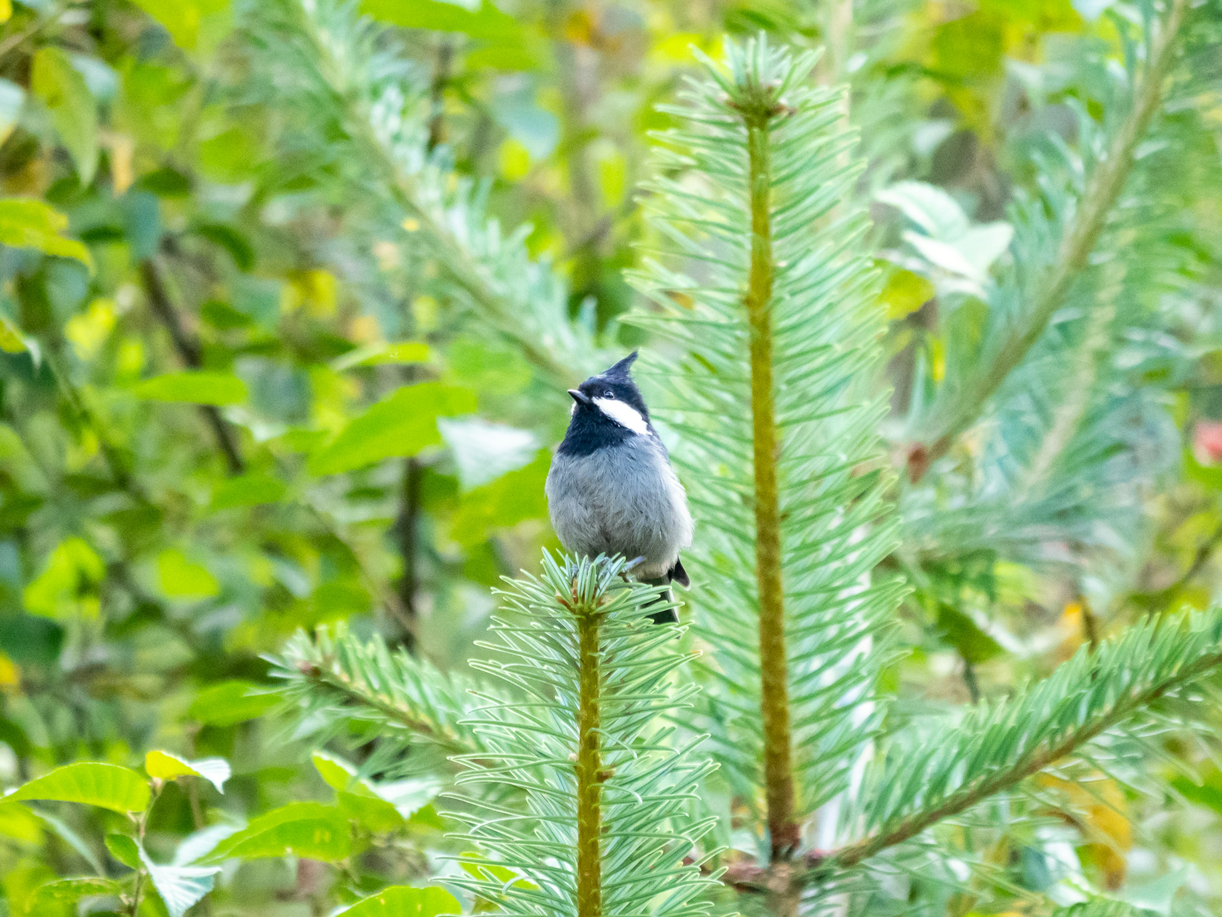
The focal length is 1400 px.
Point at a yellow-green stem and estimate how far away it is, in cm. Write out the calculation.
Location: (768, 498)
Edges: (761, 88), (780, 858)
Apparent span = sqrt((780 - 761)^2 + (858 - 88)^2) = 770 px
Real span: about 28.1 cm
Depth = focal length * real span / apparent span = 1400 * 28.1 / 770 = 51.1 cm
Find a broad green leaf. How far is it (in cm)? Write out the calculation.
Location: (394, 427)
Edges: (309, 468), (469, 390)
Apparent span = sqrt((469 - 309)^2 + (468 - 390)^2) = 178 px
Real span: about 8.8 cm
Depth = focal length * real span / apparent span = 1400 * 8.8 / 178 = 69.2 cm
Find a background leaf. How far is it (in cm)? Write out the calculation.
Location: (89, 786)
Edges: (10, 792), (148, 789)
Apparent span = sqrt((148 - 10)^2 + (792 - 789)^2) = 138 px
Real span: about 5.0 cm
Depth = focal length * real span / apparent span = 1400 * 5.0 / 138 = 50.7 cm
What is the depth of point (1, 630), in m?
0.805
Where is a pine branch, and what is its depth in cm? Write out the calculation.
Location: (790, 437)
Edges: (747, 46), (796, 901)
Apparent span = sqrt((796 - 747)^2 + (901 - 46)^2) = 856 px
Real span: about 31.8 cm
Depth = focal length * real span / apparent span = 1400 * 31.8 / 856 = 52.0 cm
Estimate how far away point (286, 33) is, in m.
0.709
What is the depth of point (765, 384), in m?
0.505
